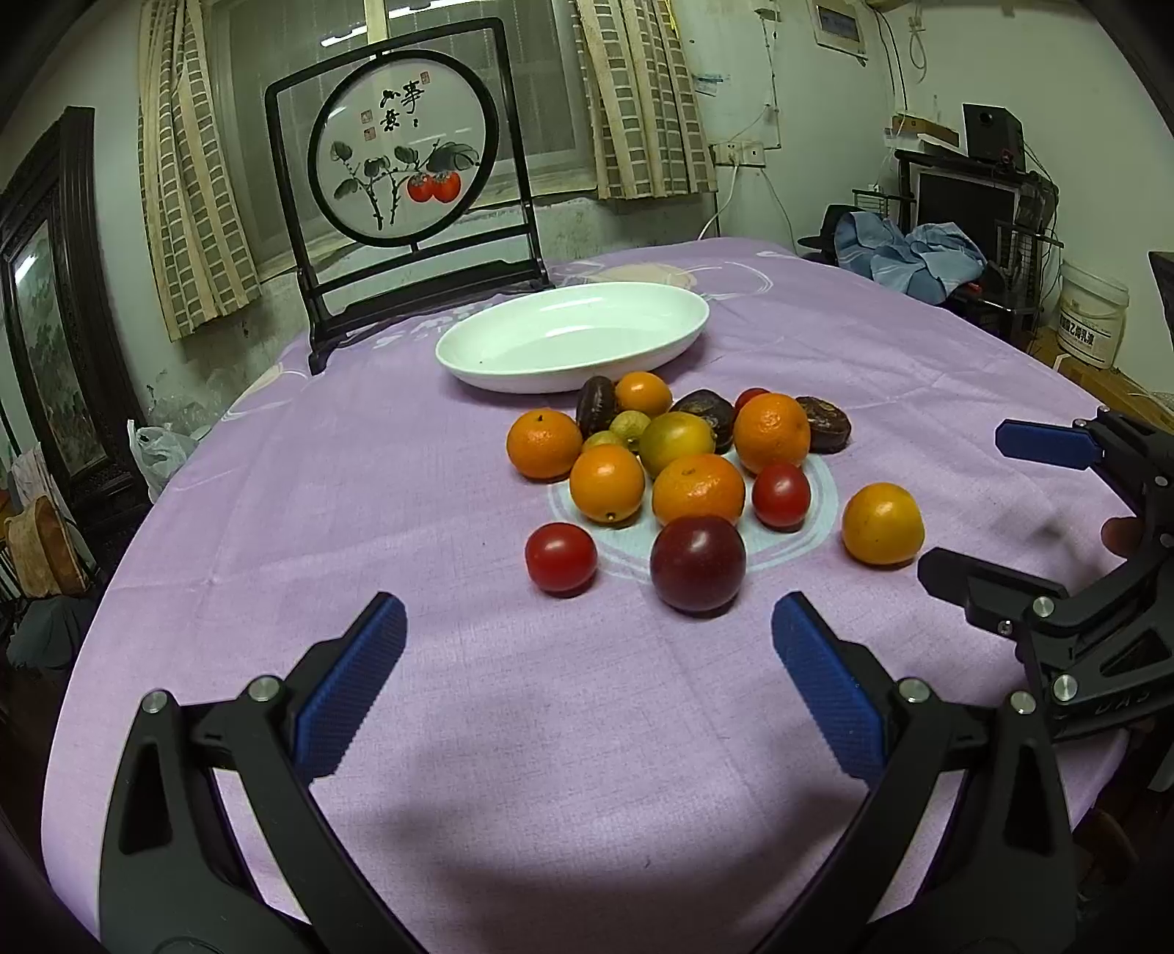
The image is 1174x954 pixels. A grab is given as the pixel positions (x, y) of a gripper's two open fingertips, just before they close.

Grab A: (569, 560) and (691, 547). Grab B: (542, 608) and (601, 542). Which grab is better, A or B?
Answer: B

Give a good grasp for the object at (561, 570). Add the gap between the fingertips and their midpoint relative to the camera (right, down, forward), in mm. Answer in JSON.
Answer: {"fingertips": [[505, 574], [627, 561]], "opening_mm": 54, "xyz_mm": [-9, 44, 193]}

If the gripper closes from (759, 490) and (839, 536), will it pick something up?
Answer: No

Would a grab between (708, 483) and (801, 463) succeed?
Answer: No

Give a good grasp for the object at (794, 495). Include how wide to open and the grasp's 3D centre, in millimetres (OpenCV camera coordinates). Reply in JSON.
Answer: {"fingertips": [[725, 518], [827, 496]], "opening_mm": 56, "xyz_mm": [93, 20, 204]}

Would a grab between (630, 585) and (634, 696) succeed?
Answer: No

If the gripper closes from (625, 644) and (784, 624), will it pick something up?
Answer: No

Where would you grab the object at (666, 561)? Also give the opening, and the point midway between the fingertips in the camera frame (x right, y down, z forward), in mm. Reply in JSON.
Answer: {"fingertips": [[624, 560], [774, 608]], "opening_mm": 66, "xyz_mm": [44, 47, 172]}

